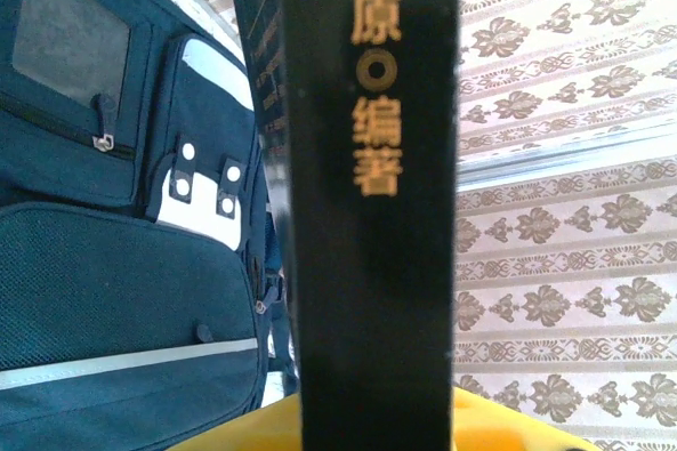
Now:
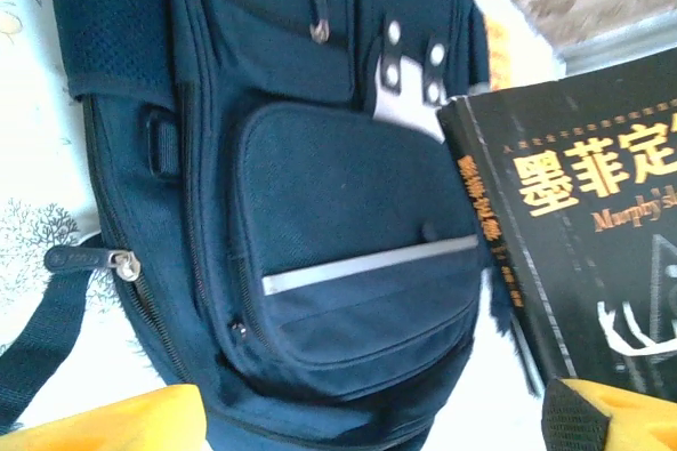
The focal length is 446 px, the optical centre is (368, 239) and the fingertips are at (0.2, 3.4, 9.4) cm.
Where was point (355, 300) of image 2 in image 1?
[99, 400]
